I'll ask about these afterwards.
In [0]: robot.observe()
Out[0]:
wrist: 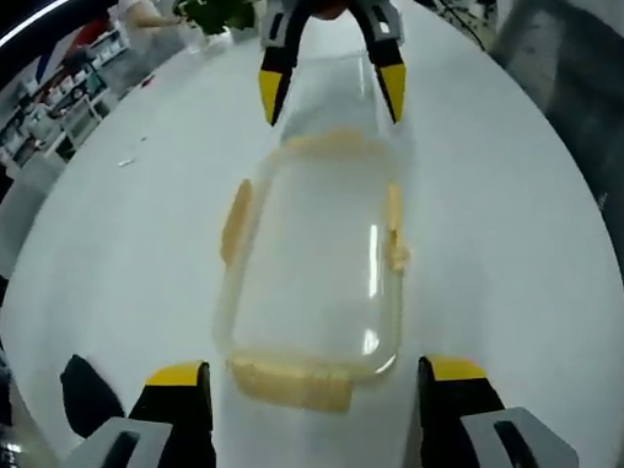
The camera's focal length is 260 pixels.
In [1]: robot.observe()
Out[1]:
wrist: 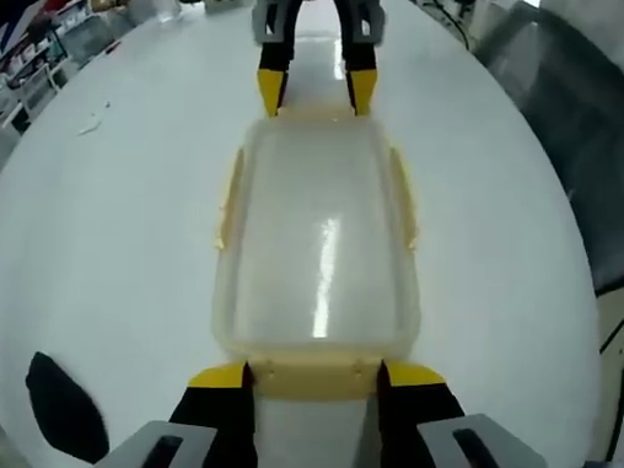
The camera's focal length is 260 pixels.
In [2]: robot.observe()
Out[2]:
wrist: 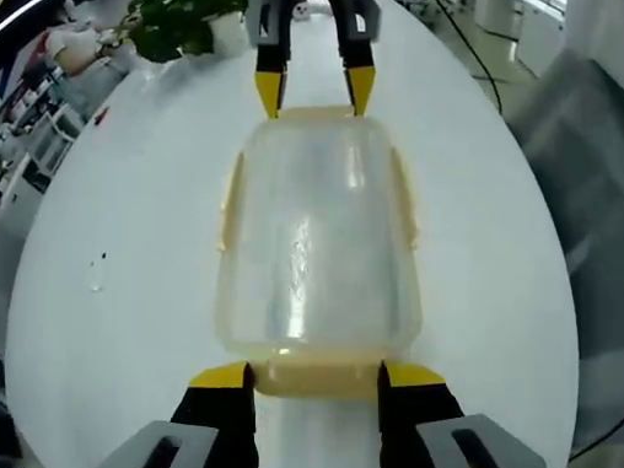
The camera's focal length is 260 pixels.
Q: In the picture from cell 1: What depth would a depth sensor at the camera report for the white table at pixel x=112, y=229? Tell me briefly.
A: The white table at pixel x=112, y=229 sits about 16.6 cm away.
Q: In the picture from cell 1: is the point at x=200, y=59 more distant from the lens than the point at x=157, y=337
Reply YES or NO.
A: YES
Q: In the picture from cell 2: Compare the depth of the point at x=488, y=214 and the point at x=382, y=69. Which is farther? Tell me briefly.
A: The point at x=382, y=69 is the more distant one.
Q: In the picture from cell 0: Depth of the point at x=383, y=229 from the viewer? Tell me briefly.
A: Somewhere near 16.4 cm.
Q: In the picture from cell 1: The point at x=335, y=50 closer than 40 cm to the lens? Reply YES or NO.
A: YES
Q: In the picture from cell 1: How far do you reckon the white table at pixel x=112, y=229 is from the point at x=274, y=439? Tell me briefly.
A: 19.0 cm
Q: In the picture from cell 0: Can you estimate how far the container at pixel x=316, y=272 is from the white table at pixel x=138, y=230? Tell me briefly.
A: Somewhere around 19.7 cm.
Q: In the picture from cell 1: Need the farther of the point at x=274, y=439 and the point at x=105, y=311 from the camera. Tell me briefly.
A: The point at x=105, y=311, I'd say.
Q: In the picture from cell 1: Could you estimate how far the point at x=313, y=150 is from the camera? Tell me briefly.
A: The point at x=313, y=150 sits about 19.0 cm away.
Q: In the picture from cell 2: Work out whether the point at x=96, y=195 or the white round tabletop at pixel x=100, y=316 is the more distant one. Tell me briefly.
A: The point at x=96, y=195 is more distant.
